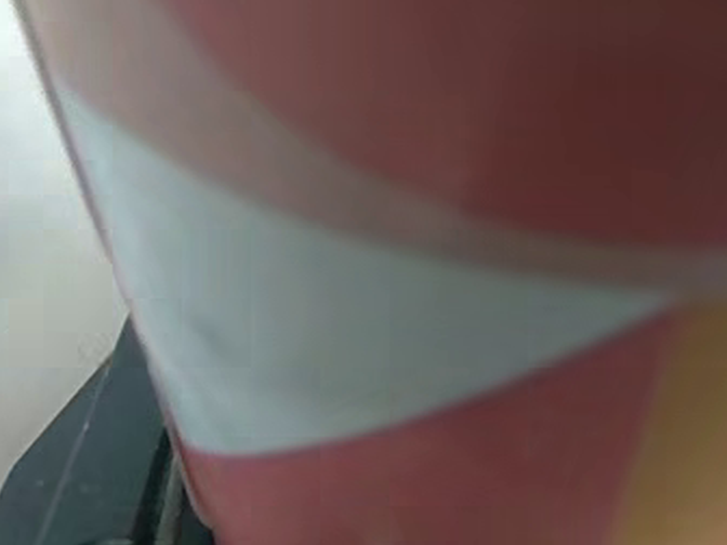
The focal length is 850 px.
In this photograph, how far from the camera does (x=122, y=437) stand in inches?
2.63

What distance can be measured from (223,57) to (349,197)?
10 millimetres

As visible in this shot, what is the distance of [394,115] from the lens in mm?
44

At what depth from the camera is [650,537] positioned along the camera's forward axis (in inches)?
2.22

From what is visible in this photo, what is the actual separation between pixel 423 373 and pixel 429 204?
0.43 inches

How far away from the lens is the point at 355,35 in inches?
1.71

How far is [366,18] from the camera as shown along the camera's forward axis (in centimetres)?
4.3

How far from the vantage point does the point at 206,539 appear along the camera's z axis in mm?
65

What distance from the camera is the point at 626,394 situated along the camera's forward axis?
0.164 feet

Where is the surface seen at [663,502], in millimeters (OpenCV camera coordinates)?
(19, 14, 54)

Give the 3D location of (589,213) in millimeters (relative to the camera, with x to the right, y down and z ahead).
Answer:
(12, -3, 45)

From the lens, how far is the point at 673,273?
46 millimetres

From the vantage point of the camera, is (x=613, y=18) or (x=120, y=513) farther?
(x=120, y=513)

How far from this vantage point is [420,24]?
42mm

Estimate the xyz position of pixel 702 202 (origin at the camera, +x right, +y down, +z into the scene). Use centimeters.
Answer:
(1.8, -0.4, 4.4)

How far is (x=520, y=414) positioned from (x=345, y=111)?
0.02 metres
